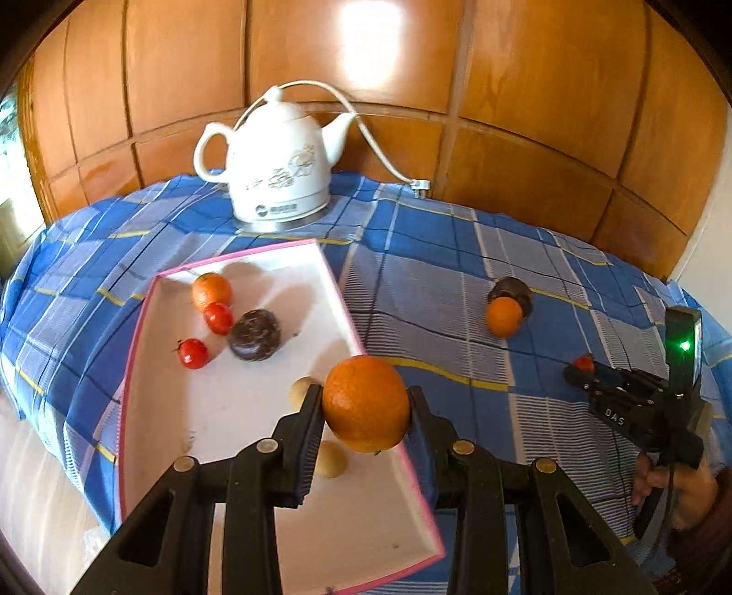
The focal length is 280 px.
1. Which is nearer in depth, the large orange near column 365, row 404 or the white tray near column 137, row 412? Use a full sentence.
Checking the large orange near column 365, row 404 against the white tray near column 137, row 412, the one with less depth is the large orange.
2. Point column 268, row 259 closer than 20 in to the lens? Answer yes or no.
yes
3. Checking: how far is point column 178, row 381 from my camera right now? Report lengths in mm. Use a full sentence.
In camera coordinates, point column 178, row 381 has a depth of 192 mm.
